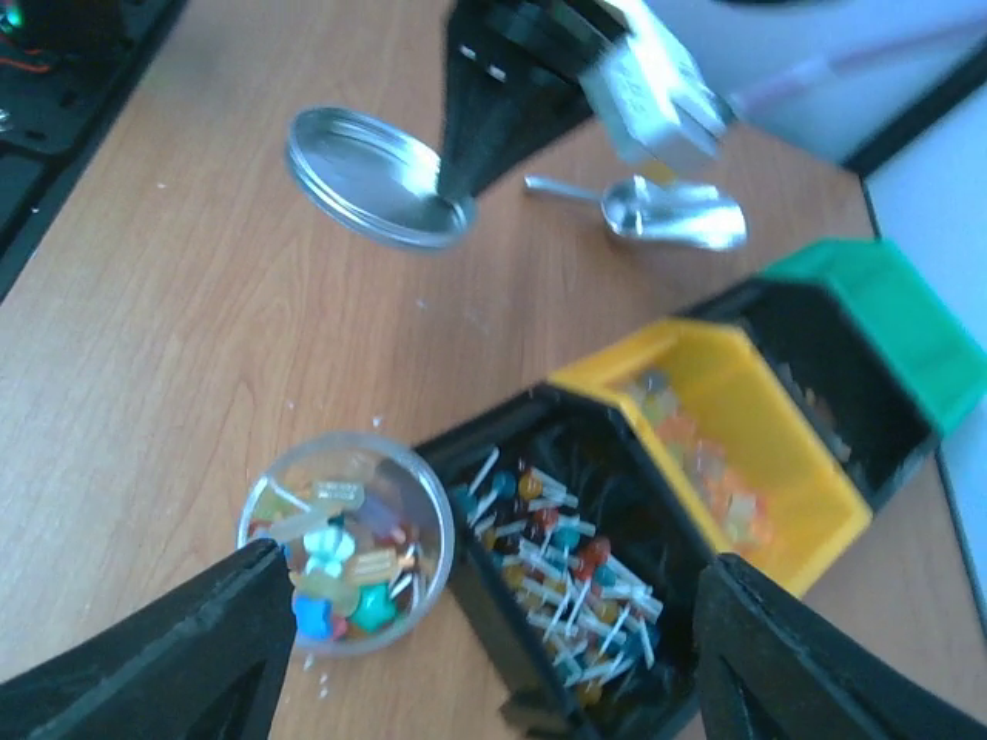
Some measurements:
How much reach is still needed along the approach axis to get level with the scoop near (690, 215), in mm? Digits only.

414

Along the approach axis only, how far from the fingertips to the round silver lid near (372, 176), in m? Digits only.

0.218

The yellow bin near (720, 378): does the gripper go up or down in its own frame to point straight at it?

down

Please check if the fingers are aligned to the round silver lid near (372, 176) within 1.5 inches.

no

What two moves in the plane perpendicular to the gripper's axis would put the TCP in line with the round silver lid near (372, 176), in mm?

left: 61 and up: 31

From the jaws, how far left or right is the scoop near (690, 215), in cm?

right: 14.6

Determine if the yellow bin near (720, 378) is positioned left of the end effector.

no

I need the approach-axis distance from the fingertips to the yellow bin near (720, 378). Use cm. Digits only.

29.8

